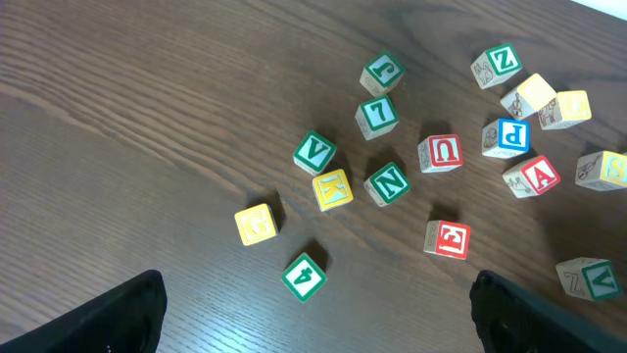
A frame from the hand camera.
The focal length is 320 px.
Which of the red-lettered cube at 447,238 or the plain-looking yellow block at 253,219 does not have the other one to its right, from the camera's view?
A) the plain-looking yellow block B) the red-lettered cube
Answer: B
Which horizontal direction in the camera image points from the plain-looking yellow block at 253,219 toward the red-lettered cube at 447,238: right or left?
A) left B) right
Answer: B
